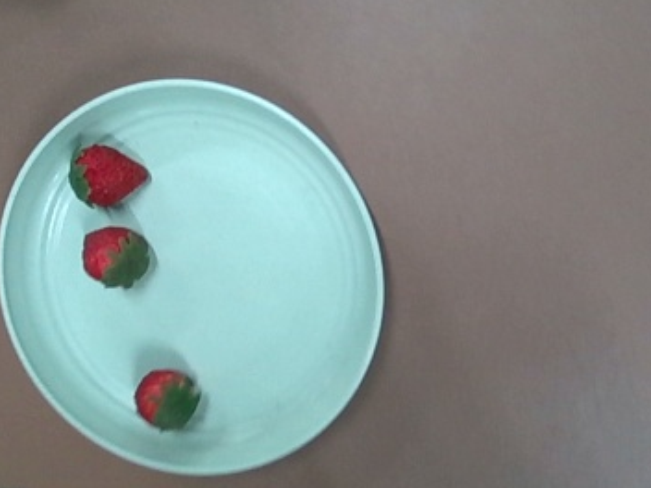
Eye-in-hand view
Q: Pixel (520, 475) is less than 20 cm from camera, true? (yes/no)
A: no
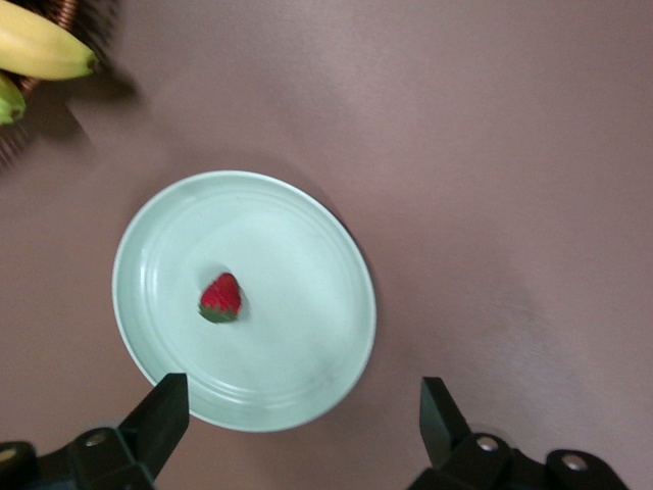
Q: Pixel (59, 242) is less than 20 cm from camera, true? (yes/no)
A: no
